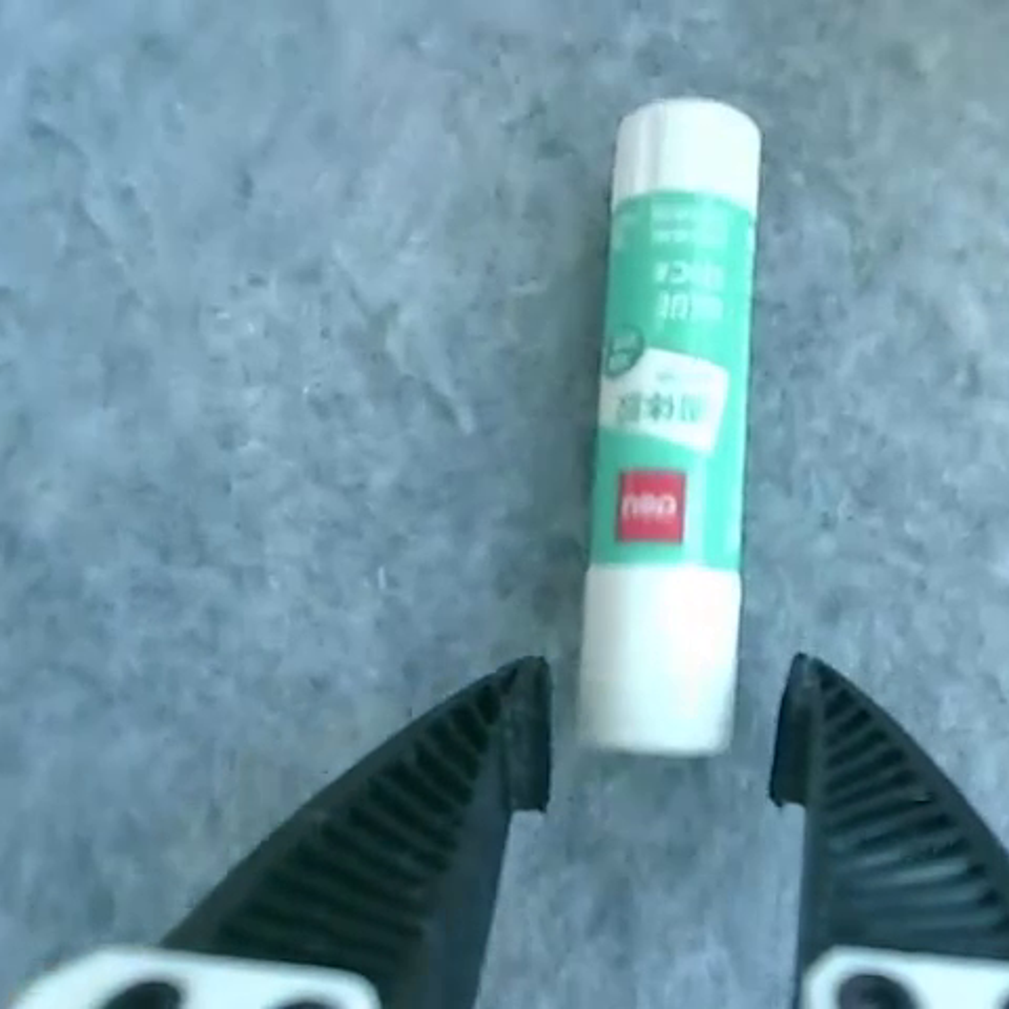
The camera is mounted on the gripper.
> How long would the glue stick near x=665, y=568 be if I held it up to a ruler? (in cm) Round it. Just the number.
8
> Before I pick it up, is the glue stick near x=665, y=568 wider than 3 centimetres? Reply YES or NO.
NO.
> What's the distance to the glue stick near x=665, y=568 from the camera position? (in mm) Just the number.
112
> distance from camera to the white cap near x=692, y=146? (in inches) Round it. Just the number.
5
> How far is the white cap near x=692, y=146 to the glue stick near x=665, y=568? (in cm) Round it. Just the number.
5
